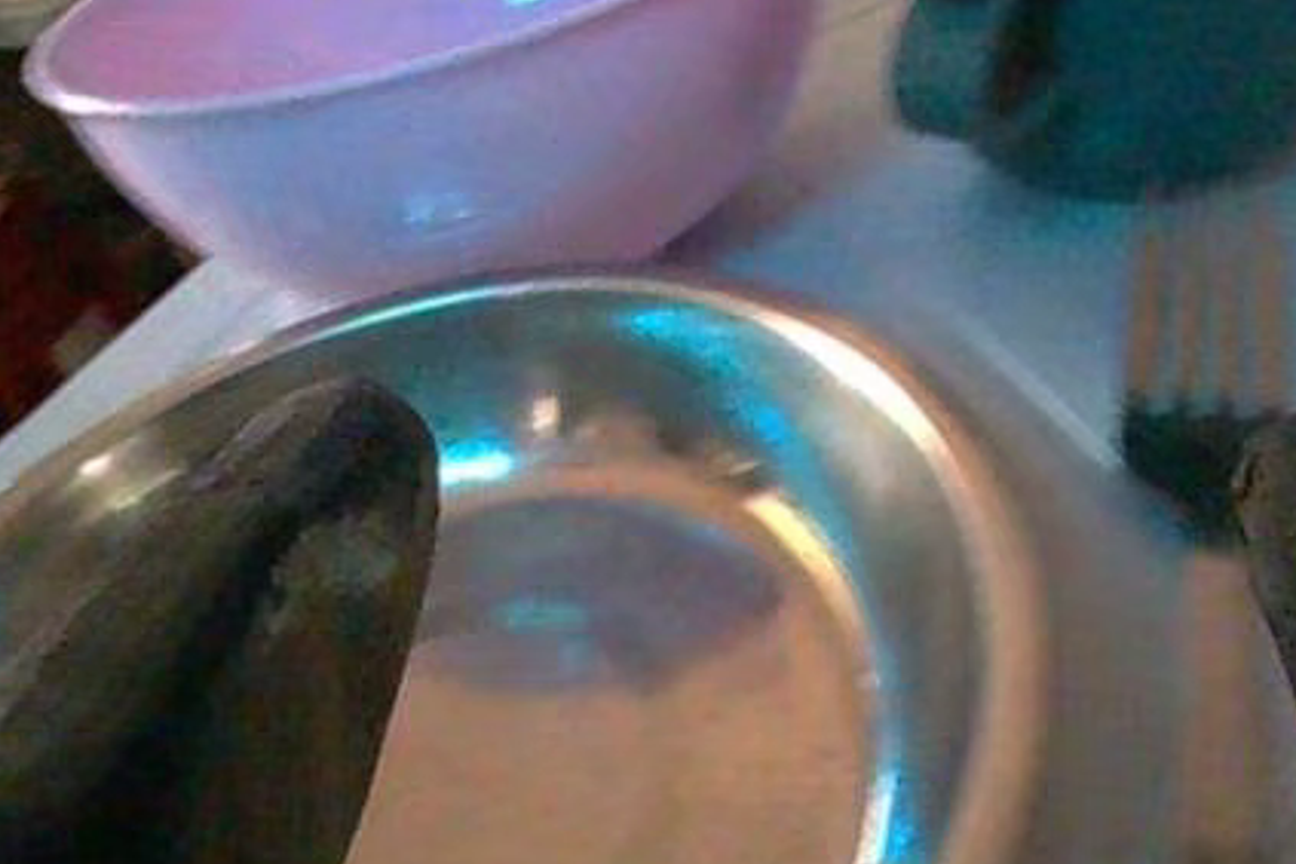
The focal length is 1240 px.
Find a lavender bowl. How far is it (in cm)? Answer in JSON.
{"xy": [513, 50], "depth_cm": 17.0}
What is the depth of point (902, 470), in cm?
15.1
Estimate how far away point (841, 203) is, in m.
0.239
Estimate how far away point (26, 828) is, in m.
0.054
